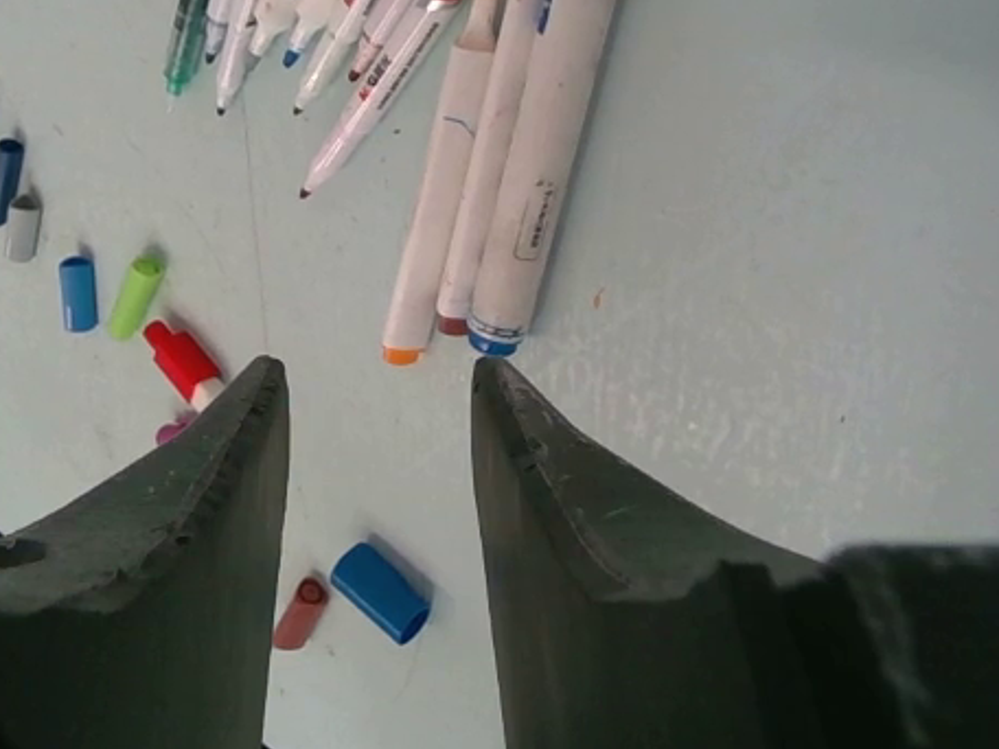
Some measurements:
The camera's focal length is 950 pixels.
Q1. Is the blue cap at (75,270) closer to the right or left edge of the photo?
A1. Left.

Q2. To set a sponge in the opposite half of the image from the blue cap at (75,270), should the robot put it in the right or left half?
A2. Right.

